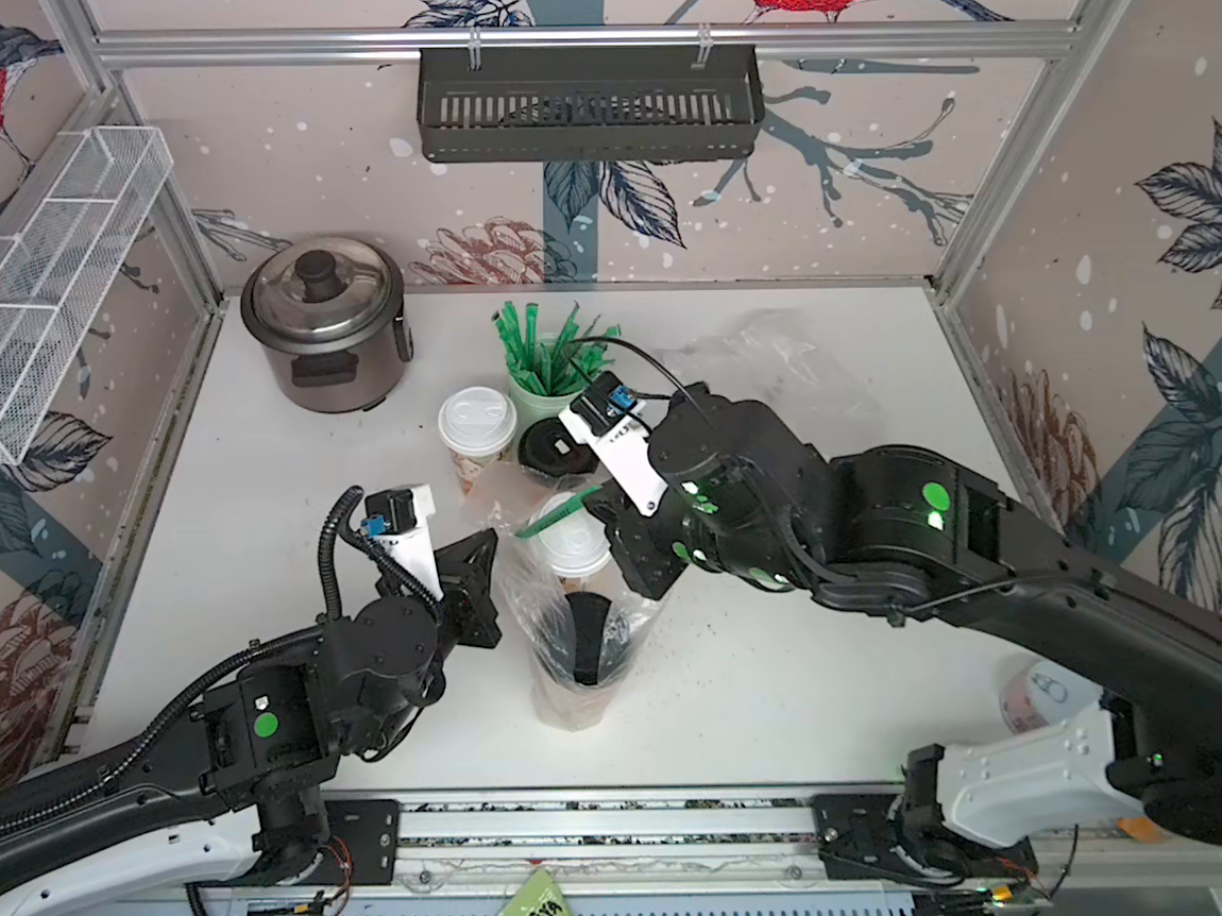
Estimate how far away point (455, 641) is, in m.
0.615
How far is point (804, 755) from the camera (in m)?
0.804
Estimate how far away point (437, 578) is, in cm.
61.0
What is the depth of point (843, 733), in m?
0.811
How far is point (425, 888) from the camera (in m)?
0.729
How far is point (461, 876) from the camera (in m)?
0.736
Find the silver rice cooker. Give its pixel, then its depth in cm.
(332, 331), 94.5 cm
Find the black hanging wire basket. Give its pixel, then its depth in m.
(480, 103), 0.961 m
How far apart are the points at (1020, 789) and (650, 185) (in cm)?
84.1
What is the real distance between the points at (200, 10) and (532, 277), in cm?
60.2
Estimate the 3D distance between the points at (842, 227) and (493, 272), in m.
0.553
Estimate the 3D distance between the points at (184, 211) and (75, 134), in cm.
25.1
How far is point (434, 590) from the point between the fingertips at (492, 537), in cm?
9.9
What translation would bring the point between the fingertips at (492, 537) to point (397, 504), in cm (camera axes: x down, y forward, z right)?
-5.2, -11.3, -6.6
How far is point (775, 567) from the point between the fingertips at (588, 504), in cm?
20.2
